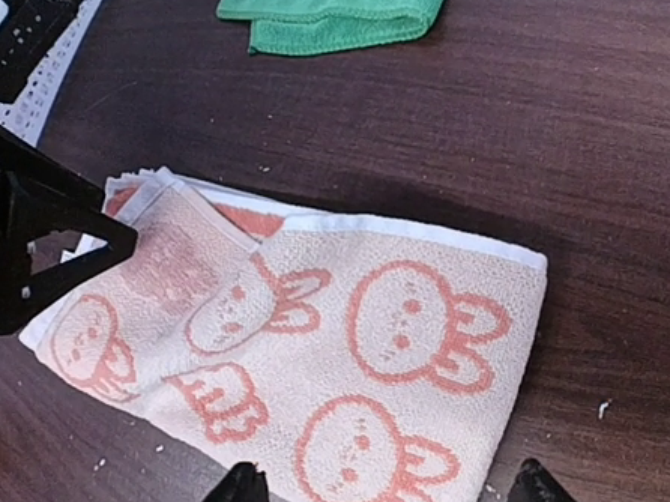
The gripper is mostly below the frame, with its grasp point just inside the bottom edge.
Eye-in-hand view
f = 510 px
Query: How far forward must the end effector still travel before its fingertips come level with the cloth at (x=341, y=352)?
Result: 0.103 m
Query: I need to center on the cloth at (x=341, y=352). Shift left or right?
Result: left
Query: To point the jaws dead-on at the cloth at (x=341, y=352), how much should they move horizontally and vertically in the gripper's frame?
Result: 0.017 m to the left, then 0.048 m down
